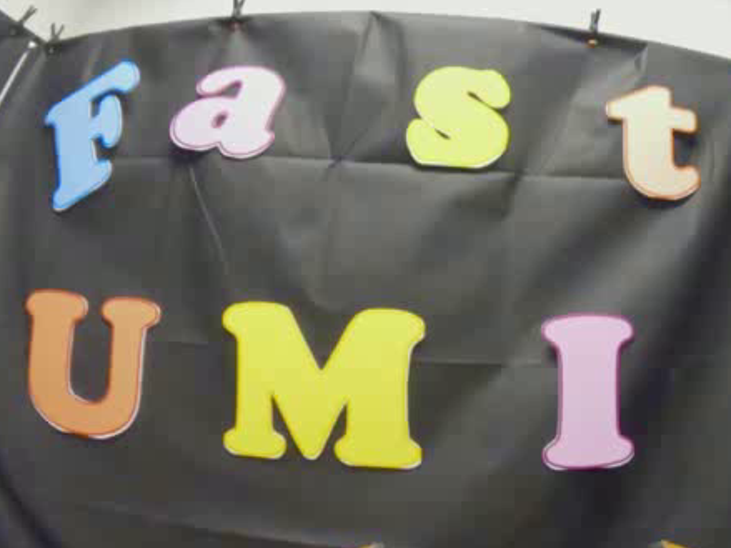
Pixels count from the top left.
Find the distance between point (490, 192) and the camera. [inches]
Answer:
Looks like 37.2 inches.
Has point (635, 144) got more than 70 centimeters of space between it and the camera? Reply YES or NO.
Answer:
YES
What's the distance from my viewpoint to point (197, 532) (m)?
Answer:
0.859 meters from the camera.
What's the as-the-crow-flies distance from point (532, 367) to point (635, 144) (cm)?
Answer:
Straight line: 54.0 centimeters.
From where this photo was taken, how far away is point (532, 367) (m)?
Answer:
The depth is 0.852 meters.
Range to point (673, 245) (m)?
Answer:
Depth: 0.851 meters.
